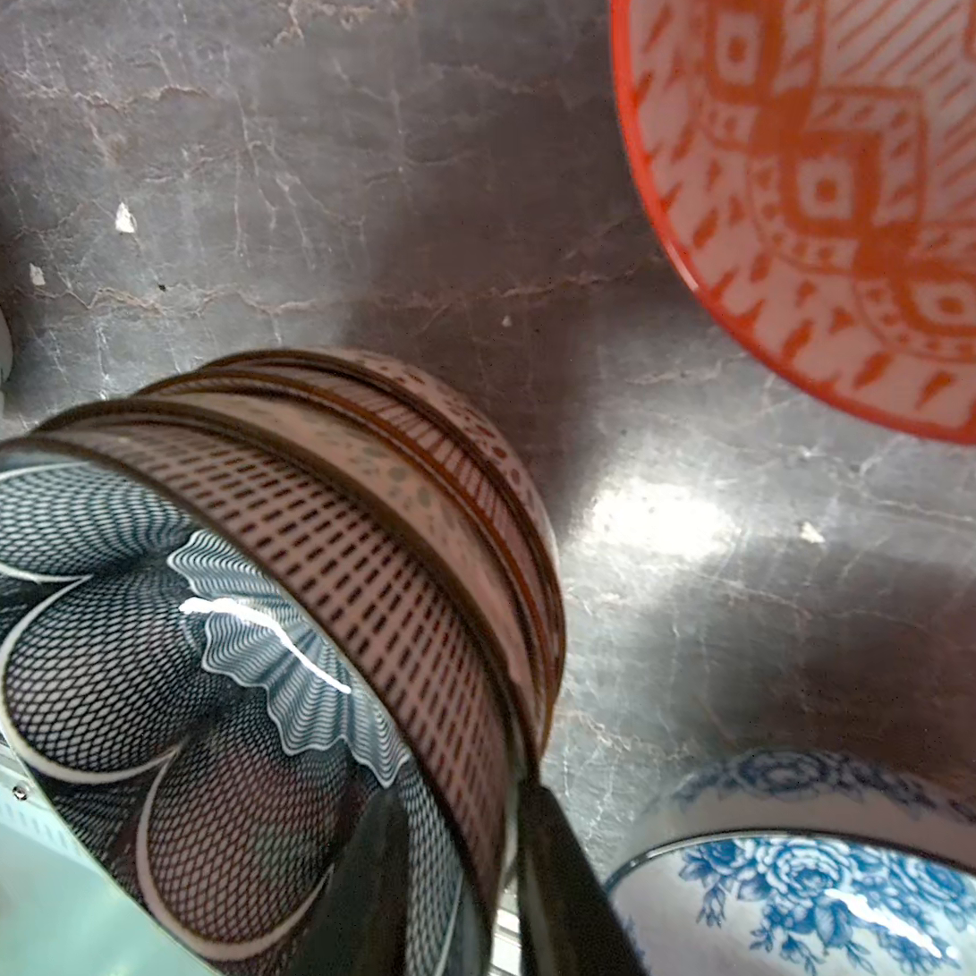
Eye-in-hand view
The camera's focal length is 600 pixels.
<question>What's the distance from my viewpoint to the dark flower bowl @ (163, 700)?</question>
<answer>I'd estimate 146 mm.</answer>
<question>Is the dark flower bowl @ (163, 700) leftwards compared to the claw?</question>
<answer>yep</answer>
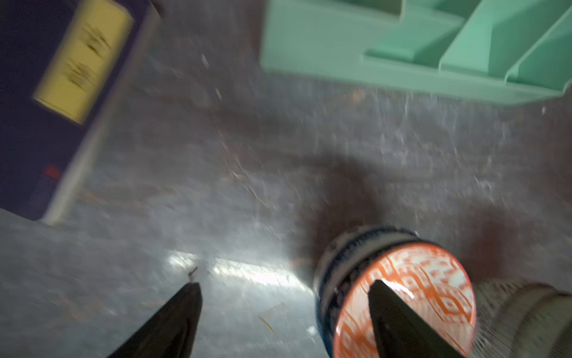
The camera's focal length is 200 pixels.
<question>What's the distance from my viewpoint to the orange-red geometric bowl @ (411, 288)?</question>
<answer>I'd estimate 145 mm.</answer>
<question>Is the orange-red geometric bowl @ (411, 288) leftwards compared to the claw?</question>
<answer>nope</answer>
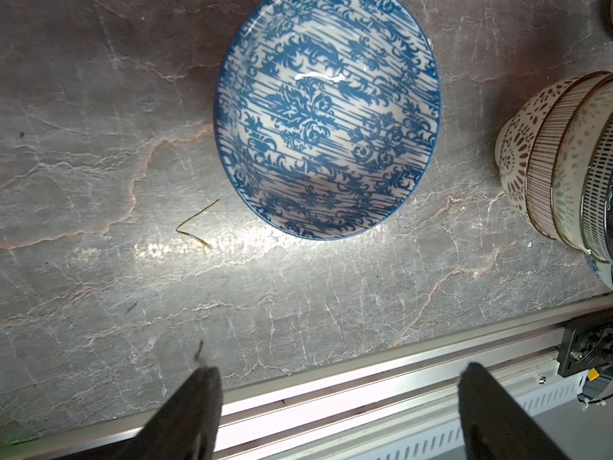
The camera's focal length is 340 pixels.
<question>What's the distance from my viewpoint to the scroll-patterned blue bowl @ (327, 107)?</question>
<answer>I'd estimate 212 mm.</answer>
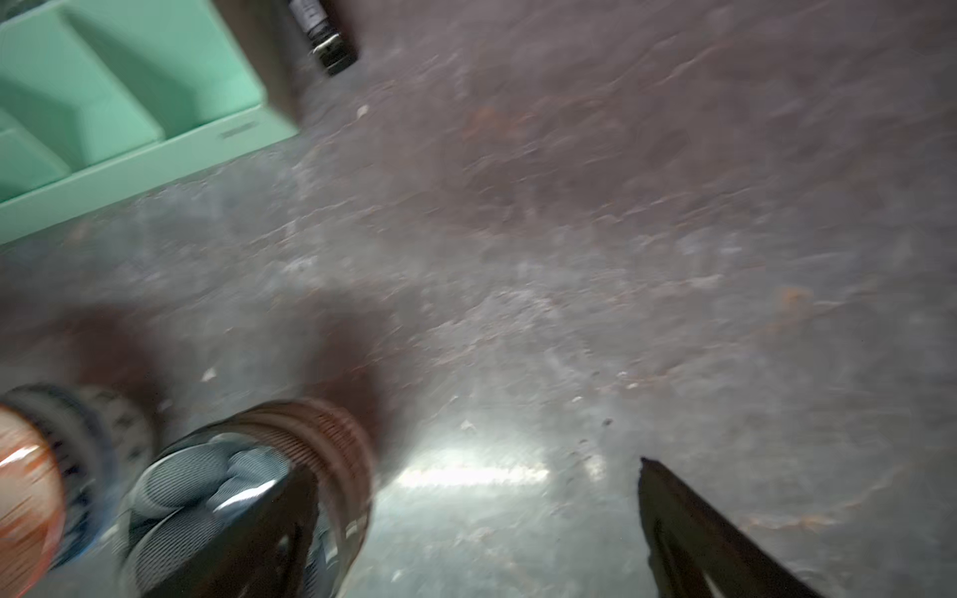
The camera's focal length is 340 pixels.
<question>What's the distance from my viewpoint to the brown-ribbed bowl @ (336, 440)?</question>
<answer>I'd estimate 197 mm.</answer>
